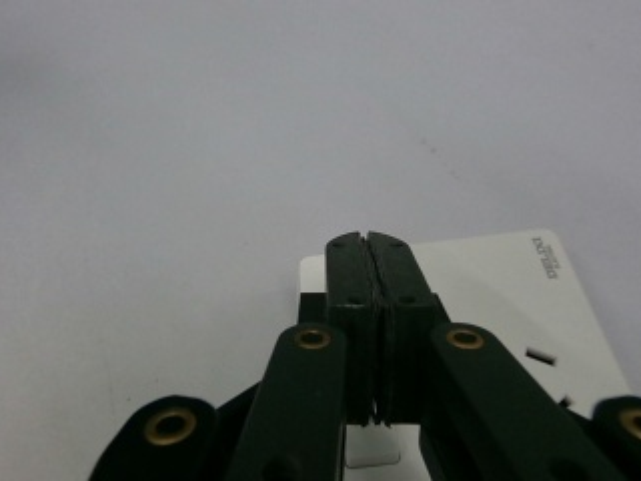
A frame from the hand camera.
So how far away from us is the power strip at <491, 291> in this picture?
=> 13 cm
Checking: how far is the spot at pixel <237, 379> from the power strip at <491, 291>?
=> 9 cm
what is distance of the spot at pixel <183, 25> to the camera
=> 26 cm
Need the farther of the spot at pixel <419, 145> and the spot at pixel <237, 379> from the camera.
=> The spot at pixel <419, 145>
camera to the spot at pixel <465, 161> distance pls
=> 19 cm
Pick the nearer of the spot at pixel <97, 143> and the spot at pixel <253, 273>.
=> The spot at pixel <253, 273>
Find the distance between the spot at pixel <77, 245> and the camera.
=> 18 cm
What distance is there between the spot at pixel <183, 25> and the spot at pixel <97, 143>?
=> 10 cm
